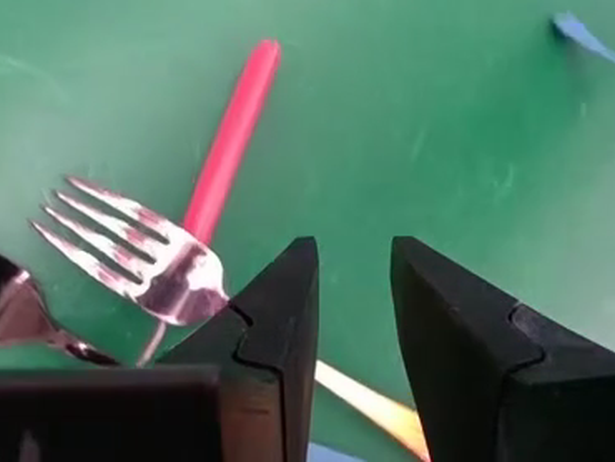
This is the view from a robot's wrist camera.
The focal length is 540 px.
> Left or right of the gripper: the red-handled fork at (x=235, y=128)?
Left
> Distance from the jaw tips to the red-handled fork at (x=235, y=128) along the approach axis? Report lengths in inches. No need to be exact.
3 inches
